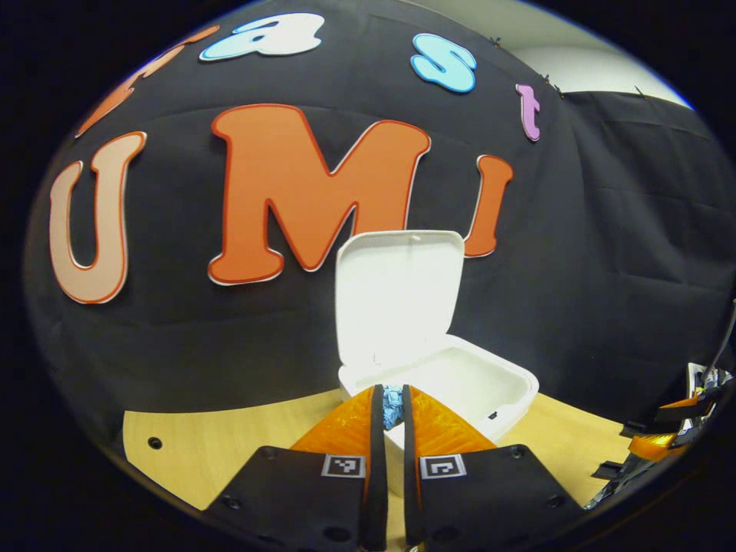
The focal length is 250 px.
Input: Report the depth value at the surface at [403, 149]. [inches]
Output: 15.5
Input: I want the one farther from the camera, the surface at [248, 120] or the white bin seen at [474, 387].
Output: white bin seen at [474, 387]
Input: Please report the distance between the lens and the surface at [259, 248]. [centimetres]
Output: 35.5
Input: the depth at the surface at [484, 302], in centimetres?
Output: 67.8
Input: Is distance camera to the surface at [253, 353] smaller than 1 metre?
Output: yes
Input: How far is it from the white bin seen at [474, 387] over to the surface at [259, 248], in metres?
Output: 0.419
